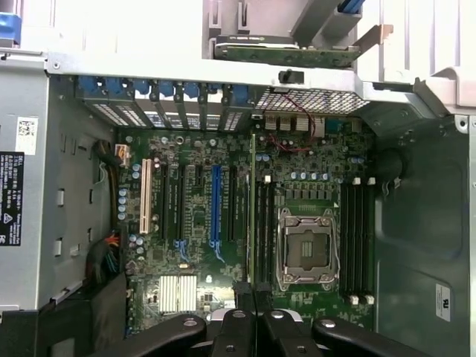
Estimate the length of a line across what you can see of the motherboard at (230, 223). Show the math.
True size ≈ 30.8 cm
Endpoints: (123, 226), (369, 221)
Size in the image = sqrt((369 - 123)^2 + (226 - 221)^2) = 246 px
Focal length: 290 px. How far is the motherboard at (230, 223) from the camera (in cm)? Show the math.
Depth = focal length * true size / size in the image = 290 * 30.8 / 246 = 36.3 cm
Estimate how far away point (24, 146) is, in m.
0.201
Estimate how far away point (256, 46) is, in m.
0.310
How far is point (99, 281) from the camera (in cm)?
27.6
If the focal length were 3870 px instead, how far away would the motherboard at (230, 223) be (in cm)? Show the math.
Depth = focal length * true size / size in the image = 3870 * 30.8 / 246 = 484.5 cm
